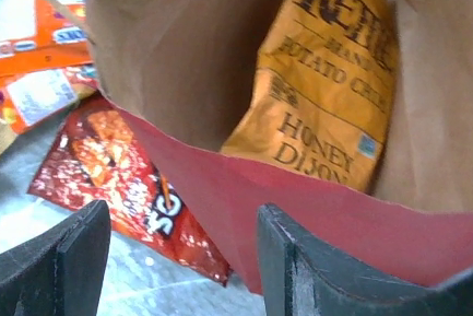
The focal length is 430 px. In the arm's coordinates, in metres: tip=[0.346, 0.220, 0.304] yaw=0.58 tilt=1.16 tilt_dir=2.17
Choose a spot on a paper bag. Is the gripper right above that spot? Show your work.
Paper bag: pixel (333, 215)
Where the gripper would land: (214, 252)
Gap right in the picture ~ 0.061 m
Gap up in the picture ~ 0.003 m
Picture right, in the arm's axes = (cos(yaw), sin(yaw)) = (cos(0.58), sin(0.58)) = (0.836, 0.548)
Picture up, in the arm's axes = (-sin(yaw), cos(yaw)) = (-0.548, 0.836)
Move = gap right * picture right + gap up * picture up = 0.061 * (0.836, 0.548) + 0.003 * (-0.548, 0.836) = (0.049, 0.036) m
Goal = tip + move = (0.346, 0.220) + (0.049, 0.036) = (0.395, 0.256) m
Distance to move = sqrt(0.049**2 + 0.036**2) = 0.061 m
Lined up (within 0.02 m)? 0.061 >= 0.02, so no
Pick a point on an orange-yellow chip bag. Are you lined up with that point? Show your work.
Orange-yellow chip bag: pixel (328, 62)
Where the gripper would land: (214, 252)
Gap right in the picture ~ 0.107 m
Gap up in the picture ~ 0.163 m
Picture right, in the arm's axes = (cos(yaw), sin(yaw)) = (cos(0.58), sin(0.58)) = (0.836, 0.548)
Picture up, in the arm's axes = (-sin(yaw), cos(yaw)) = (-0.548, 0.836)
Move = gap right * picture right + gap up * picture up = 0.107 * (0.836, 0.548) + 0.163 * (-0.548, 0.836) = (0.000, 0.195) m
Goal = tip + move = (0.346, 0.220) + (0.000, 0.195) = (0.346, 0.415) m
Distance to move = sqrt(0.000**2 + 0.195**2) = 0.195 m
Lined up (within 0.02 m)? 0.195 >= 0.02, so no
